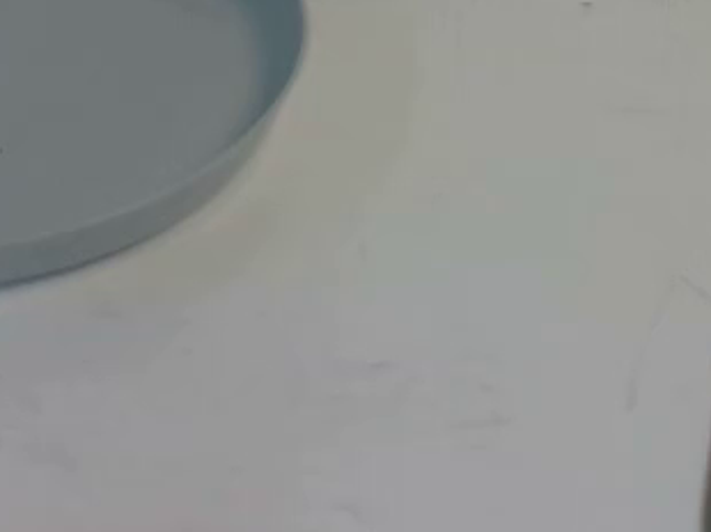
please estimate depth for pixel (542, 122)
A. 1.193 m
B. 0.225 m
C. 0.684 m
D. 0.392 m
D
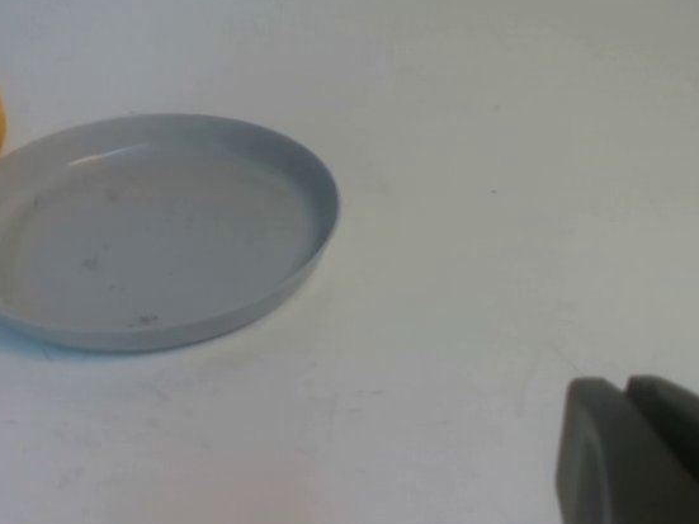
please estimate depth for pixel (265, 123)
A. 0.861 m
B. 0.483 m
B
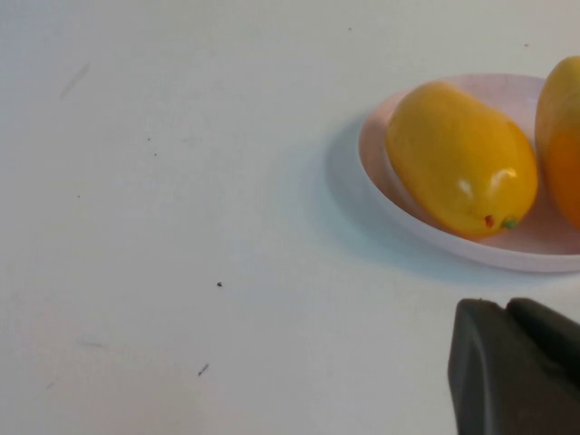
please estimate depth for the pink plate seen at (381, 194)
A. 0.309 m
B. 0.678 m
A
